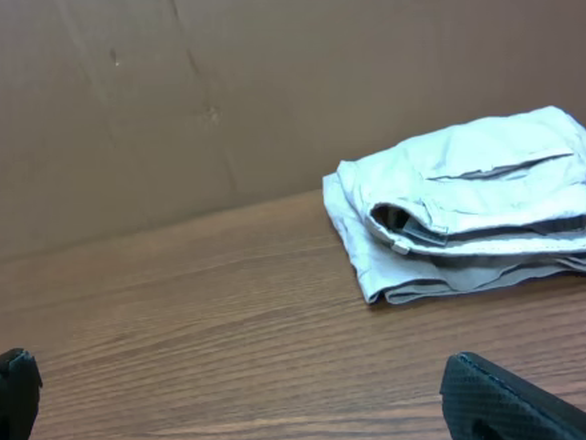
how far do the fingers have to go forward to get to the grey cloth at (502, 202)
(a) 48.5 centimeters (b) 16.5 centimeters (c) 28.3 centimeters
(c)
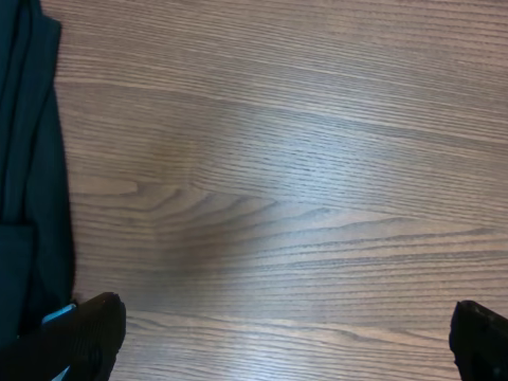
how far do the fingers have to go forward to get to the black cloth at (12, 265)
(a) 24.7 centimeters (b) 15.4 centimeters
(b)
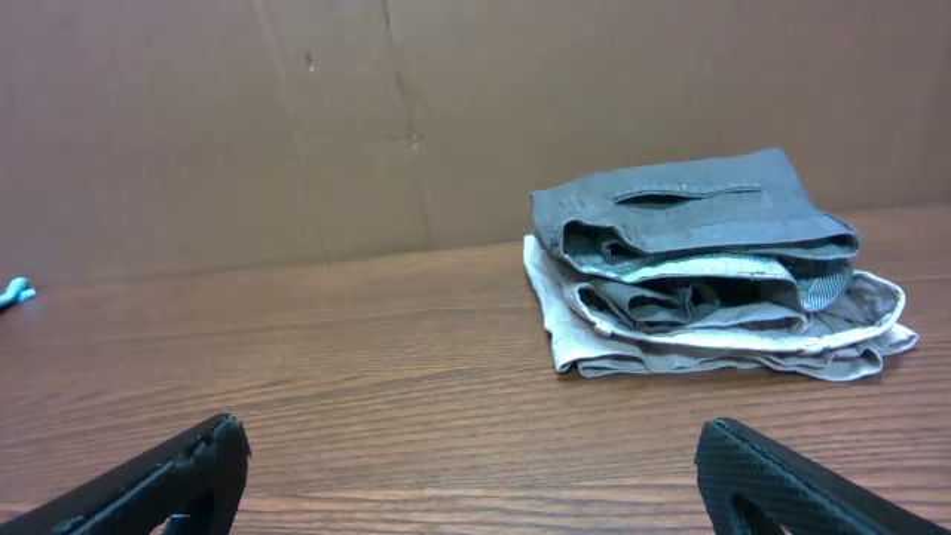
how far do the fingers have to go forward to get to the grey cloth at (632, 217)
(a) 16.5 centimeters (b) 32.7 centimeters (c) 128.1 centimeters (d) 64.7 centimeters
(b)
